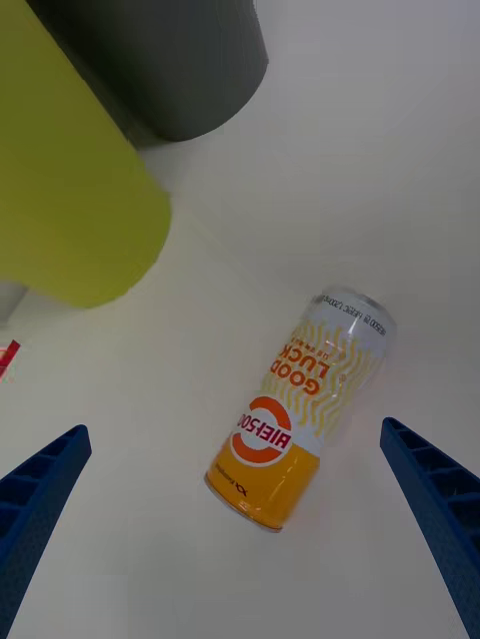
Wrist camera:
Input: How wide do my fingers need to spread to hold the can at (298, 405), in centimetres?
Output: 4.6 cm
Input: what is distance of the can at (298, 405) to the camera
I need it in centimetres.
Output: 20.7 cm
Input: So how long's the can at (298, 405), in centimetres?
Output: 13.3 cm
